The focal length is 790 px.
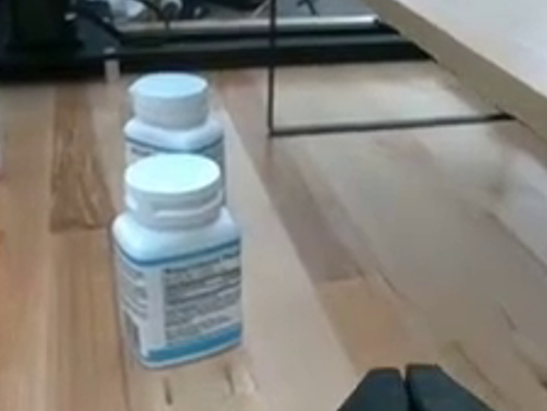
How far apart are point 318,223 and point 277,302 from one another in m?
0.089

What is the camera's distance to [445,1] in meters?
0.331

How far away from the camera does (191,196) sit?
0.316 metres

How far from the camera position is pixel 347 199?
19.60 inches

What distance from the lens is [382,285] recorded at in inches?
16.08

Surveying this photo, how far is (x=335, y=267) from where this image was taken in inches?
16.67

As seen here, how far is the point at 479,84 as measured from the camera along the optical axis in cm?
26.6

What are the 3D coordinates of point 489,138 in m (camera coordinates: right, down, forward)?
(0.165, -0.050, 0.597)

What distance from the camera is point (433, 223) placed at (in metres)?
0.472

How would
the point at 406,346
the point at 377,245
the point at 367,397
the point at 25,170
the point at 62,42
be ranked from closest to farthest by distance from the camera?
1. the point at 367,397
2. the point at 406,346
3. the point at 377,245
4. the point at 25,170
5. the point at 62,42

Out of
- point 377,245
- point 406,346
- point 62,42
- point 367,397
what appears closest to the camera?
point 367,397

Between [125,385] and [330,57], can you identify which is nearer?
[125,385]

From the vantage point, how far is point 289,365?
1.137 feet

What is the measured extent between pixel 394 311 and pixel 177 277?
11.7cm

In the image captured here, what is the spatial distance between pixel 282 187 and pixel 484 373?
211mm

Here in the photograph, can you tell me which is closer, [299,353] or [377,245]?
[299,353]

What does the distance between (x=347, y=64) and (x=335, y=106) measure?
118 mm

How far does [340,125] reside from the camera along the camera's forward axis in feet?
2.002

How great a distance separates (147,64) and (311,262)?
0.349 metres

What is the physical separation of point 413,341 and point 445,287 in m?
0.053

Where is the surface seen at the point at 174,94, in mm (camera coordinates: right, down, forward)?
(-50, -57, 420)

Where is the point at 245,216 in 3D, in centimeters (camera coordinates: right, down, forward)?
(-1.6, 0.7, 47.5)

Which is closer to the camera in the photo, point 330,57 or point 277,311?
point 277,311
